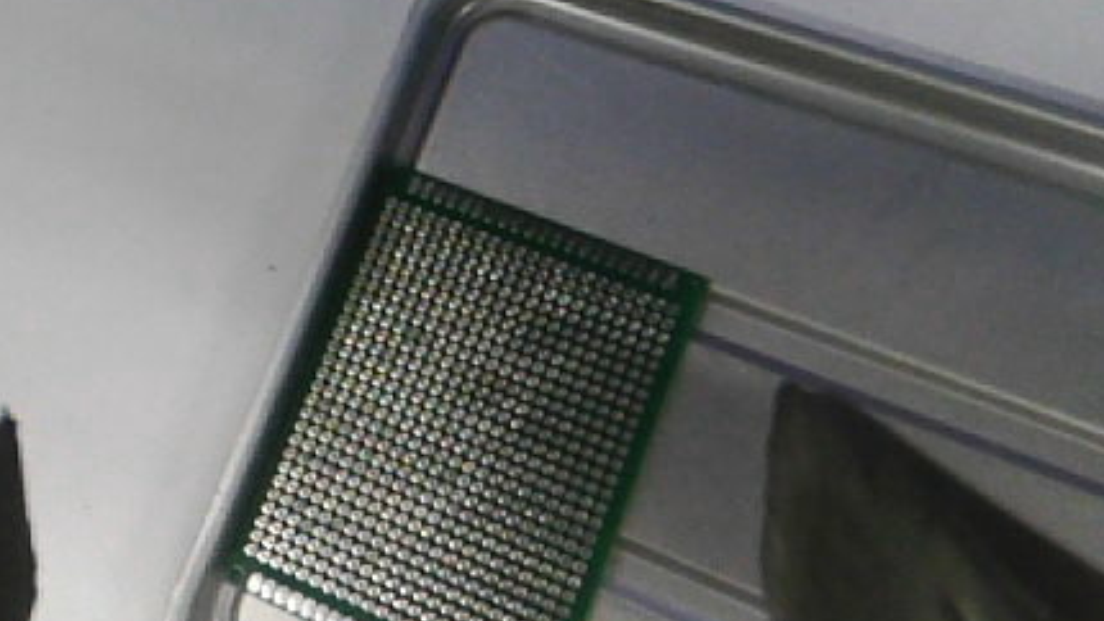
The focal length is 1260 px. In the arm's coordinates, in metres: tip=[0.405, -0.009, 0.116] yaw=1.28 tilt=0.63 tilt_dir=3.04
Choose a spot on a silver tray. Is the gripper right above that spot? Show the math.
Silver tray: at (930, 239)
Where the gripper would land: (488, 500)
Offset right in the picture ≈ 0.076 m
Offset up in the picture ≈ 0.042 m
Picture right, in the arm's axes = (cos(yaw), sin(yaw)) = (cos(1.28), sin(1.28)) = (0.287, 0.958)
Picture up, in the arm's axes = (-sin(yaw), cos(yaw)) = (-0.958, 0.287)
Move = offset right · picture right + offset up · picture up = 0.076 · (0.287, 0.958) + 0.042 · (-0.958, 0.287) = (-0.018, 0.085) m
New position = tip + move = (0.405, -0.009) + (-0.018, 0.085) = (0.387, 0.076) m
Distance to move = √((-0.018)² + 0.085²) = 0.087 m
Lined up (within 0.02 m)? 0.087 ≥ 0.02, so no
